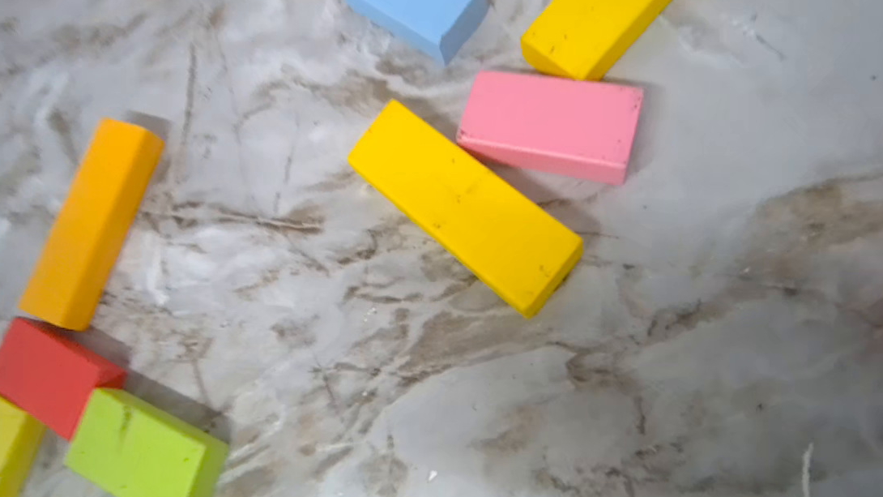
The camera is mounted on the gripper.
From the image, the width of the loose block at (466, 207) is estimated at 1.2 inches.
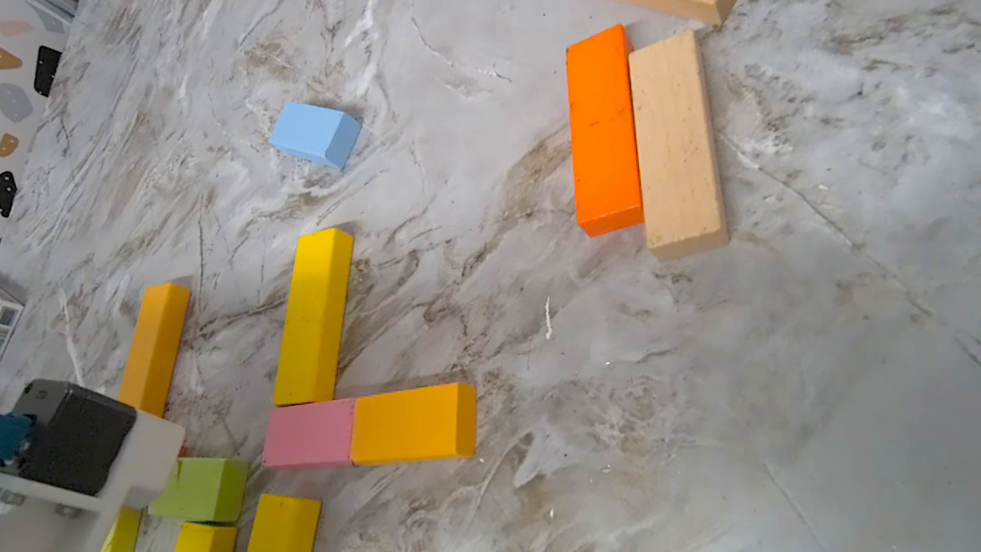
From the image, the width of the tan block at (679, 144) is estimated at 1.2 inches.
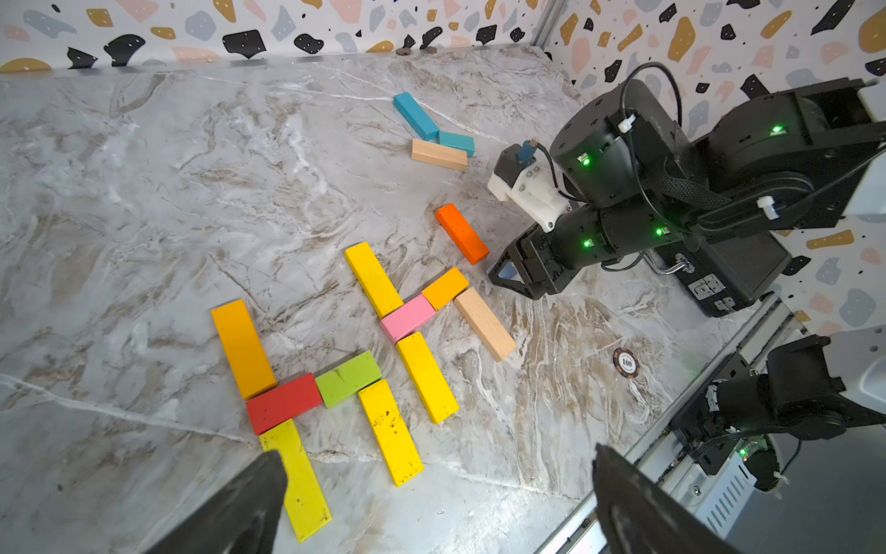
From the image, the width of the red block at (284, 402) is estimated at 1.2 inches.
